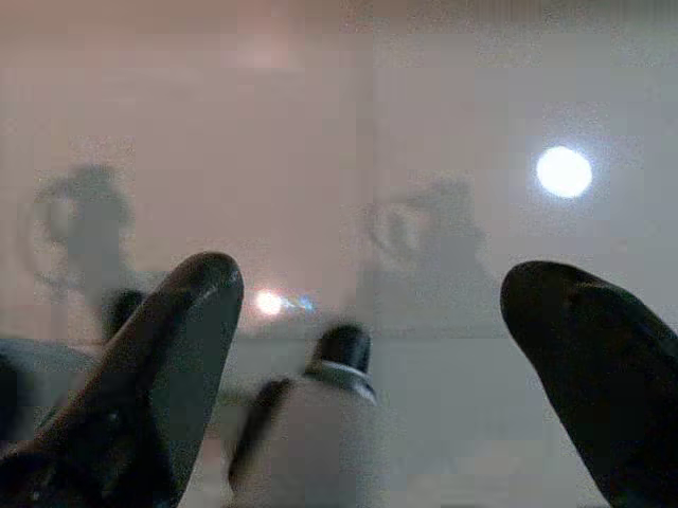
What is the depth value of the spot at (391, 267) in inches?
25.0 in
Which is further off, the spot at (606, 405) or the spot at (45, 252)?
the spot at (45, 252)
Let me know whether the spot at (380, 159) is farther from the camera than 20 in. Return a boolean.
true
how much further is the spot at (361, 393) than the spot at (667, 391) from the cam
Give it in inches.
10.4 in
